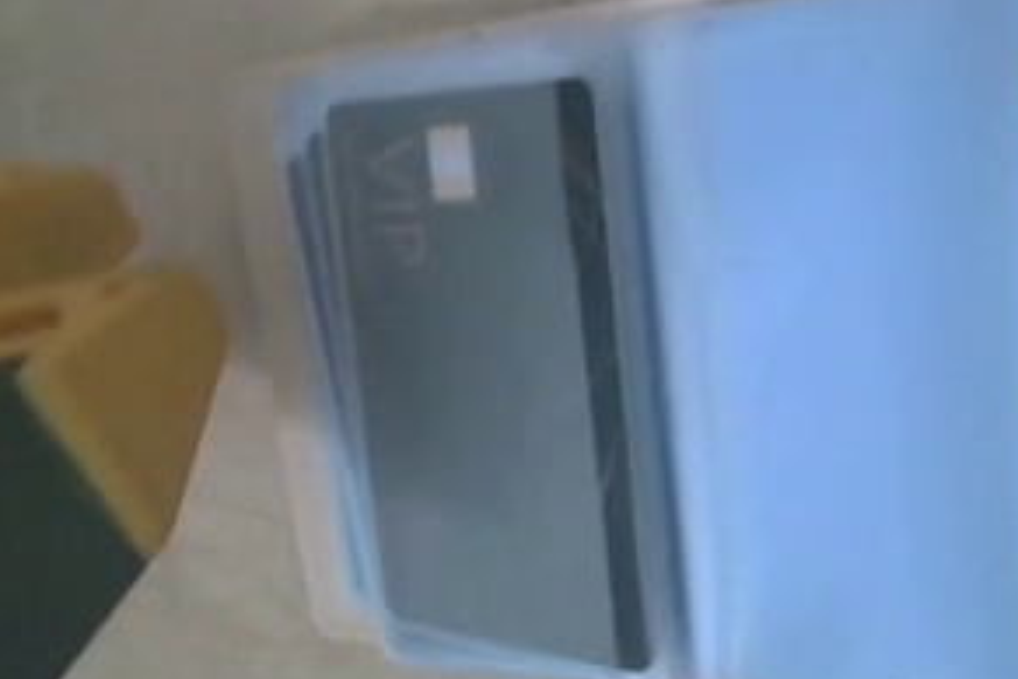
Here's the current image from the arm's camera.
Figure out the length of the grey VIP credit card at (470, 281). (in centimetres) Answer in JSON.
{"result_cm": 8.7}
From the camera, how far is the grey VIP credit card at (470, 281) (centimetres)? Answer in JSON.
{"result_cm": 21.2}
